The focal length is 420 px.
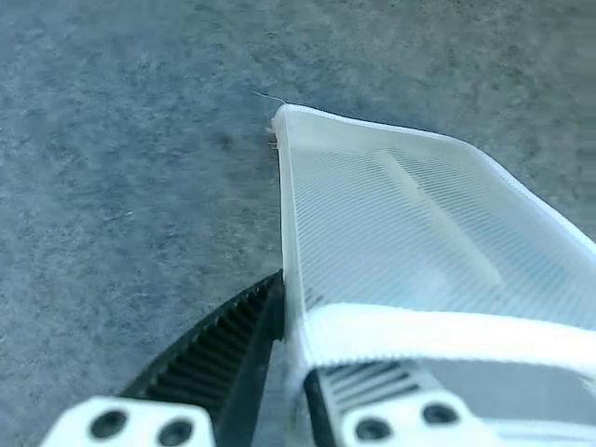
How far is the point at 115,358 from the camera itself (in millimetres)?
264

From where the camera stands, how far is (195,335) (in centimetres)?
10.4

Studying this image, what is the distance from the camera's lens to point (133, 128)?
0.288m

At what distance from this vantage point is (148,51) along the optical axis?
29.7cm

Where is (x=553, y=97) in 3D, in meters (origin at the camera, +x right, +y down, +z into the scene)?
(0.180, -0.089, 0.296)

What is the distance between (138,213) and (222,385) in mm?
214

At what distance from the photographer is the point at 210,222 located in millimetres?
279

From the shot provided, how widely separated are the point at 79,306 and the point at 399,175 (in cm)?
21.6

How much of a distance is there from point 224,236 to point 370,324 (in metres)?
0.186

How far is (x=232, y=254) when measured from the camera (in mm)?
275

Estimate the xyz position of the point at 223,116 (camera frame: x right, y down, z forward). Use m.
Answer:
(-0.051, -0.074, 0.290)

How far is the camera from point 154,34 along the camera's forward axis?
0.299 m

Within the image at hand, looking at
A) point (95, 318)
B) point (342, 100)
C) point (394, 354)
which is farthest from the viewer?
point (342, 100)

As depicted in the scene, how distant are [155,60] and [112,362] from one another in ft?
0.671

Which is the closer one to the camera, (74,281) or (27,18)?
(74,281)

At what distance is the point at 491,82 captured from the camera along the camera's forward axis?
29.7cm

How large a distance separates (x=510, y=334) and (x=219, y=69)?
0.841 ft

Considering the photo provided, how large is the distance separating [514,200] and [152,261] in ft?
0.740

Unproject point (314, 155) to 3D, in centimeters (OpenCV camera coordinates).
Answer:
(1.0, -4.0, 24.7)

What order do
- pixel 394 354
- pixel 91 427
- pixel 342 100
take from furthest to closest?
pixel 342 100
pixel 394 354
pixel 91 427

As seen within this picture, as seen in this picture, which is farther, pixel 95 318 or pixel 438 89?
pixel 438 89

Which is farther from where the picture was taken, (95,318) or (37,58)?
(37,58)

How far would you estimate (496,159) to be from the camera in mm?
288
